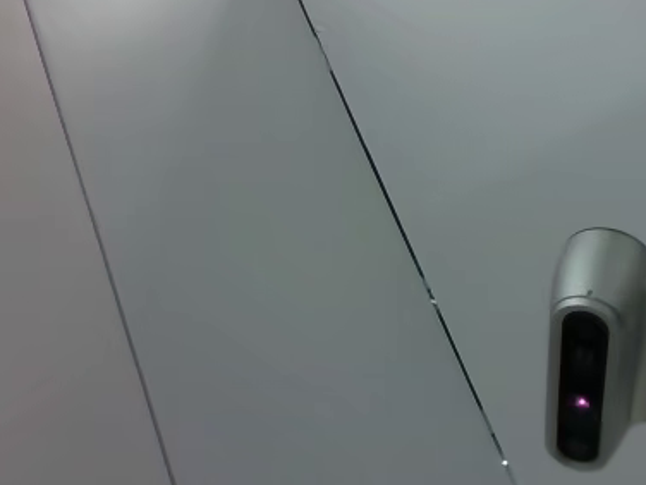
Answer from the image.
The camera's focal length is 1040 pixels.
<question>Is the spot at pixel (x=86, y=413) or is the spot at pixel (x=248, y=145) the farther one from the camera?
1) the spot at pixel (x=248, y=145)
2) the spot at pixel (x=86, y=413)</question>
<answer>1</answer>
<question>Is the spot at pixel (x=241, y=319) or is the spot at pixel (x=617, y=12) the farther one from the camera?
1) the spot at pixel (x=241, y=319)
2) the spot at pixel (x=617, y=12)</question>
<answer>2</answer>
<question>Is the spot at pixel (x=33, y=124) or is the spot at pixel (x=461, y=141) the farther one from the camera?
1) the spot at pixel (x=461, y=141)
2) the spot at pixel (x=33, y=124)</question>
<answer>1</answer>
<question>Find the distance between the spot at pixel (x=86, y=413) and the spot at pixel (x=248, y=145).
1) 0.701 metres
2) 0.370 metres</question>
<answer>2</answer>
